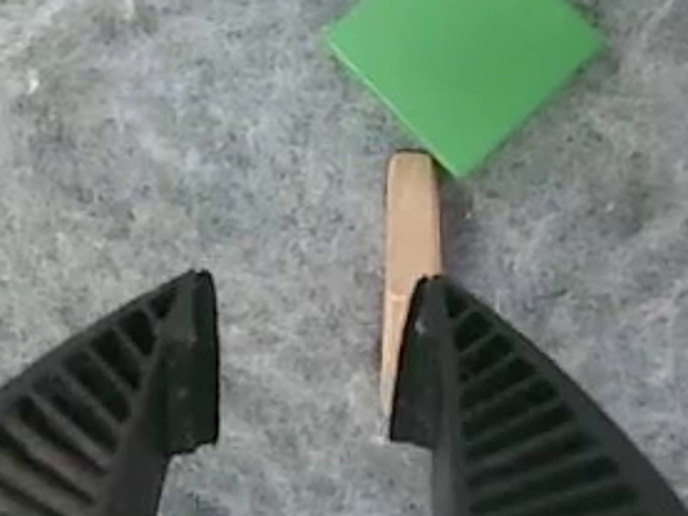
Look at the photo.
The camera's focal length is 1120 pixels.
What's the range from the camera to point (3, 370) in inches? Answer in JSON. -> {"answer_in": 8.3}
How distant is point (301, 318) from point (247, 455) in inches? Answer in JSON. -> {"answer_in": 1.1}
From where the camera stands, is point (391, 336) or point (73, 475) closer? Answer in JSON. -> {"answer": "point (73, 475)"}
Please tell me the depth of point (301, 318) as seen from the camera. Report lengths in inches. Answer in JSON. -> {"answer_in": 8.2}
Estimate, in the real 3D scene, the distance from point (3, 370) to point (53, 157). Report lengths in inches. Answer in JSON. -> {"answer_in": 1.6}
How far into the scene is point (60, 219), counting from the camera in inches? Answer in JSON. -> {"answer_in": 8.2}
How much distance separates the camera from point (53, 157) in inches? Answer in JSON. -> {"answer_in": 8.1}
